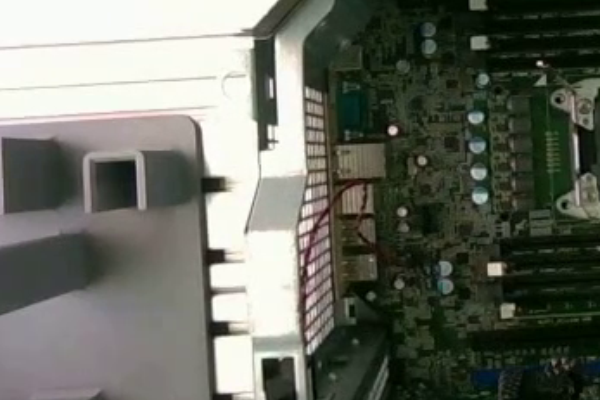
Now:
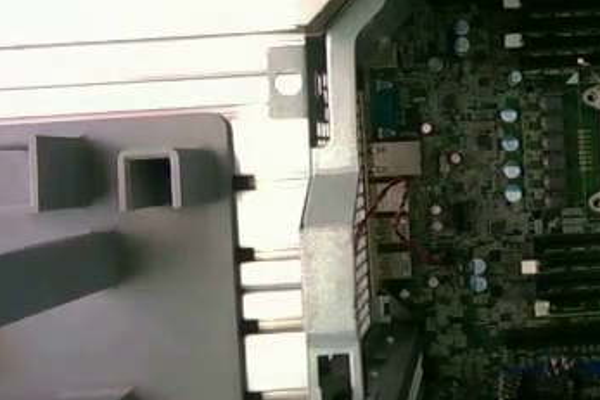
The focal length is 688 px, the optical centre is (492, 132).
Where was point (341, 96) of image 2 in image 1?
[289, 99]
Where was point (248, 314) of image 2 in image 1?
[217, 316]
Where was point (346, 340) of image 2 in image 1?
[291, 343]
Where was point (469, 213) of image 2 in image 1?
[436, 215]
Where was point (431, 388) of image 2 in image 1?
[396, 390]
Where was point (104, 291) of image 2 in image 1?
[73, 293]
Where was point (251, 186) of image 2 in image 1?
[222, 188]
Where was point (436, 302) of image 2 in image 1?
[403, 304]
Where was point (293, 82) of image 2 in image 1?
[241, 85]
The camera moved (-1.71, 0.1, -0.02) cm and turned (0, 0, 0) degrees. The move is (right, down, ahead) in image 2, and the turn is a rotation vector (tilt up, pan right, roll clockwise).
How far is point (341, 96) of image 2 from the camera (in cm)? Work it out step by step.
Match in image 1: (289, 99)
Lens distortion: small
With the camera's turn undone = (289, 99) rotated by (0, 0, 0) degrees = (289, 99)
Disparity in x = 289 - 341 = -52 px
Pixels from centre = 289 - 492 = -203 px
Depth = (focal length * move right - pixels from centre * move ahead) / disparity = (688 * (-1.71) - (-203) * (-0.02)) / (-52) = (-1176.48 - 4.06) / (-52) = -1180.54 / (-52) = 22.7 cm
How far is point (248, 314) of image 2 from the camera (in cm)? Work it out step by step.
Match in image 1: (217, 316)
Lens distortion: small
With the camera's turn undone = (217, 316) rotated by (0, 0, 0) degrees = (217, 316)
Disparity in x = 217 - 248 = -31 px
Pixels from centre = 217 - 492 = -275 px
Depth = (focal length * move right - pixels from centre * move ahead) / disparity = (688 * (-1.71) - (-275) * (-0.02)) / (-31) = (-1176.48 - 5.5) / (-31) = -1181.98 / (-31) = 38.1 cm
